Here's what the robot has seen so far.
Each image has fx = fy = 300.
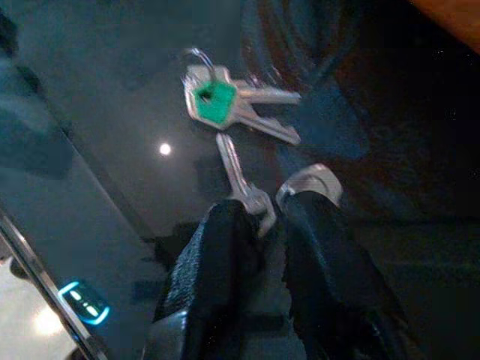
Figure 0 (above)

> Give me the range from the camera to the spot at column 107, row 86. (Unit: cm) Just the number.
13.0
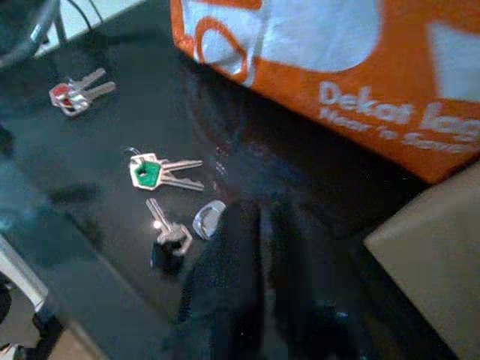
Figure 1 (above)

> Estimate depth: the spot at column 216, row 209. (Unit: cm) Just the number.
21.1
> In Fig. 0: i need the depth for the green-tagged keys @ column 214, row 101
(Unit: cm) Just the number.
11.8
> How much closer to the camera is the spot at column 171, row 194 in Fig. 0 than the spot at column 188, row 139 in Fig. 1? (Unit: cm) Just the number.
11.7
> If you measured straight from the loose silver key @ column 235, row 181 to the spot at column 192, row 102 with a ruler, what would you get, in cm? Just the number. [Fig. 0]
3.5
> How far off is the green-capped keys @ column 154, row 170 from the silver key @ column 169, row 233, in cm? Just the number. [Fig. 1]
4.8
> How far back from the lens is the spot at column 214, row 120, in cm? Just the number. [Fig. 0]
11.7
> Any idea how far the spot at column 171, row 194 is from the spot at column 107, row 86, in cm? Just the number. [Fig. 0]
5.5
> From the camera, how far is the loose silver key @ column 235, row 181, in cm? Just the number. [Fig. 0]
12.3
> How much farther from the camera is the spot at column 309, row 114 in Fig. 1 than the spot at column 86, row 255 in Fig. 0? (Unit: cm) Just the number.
11.4
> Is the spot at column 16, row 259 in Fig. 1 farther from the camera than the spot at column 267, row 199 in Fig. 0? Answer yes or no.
yes
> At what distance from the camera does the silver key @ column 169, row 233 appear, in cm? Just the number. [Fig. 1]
20.8
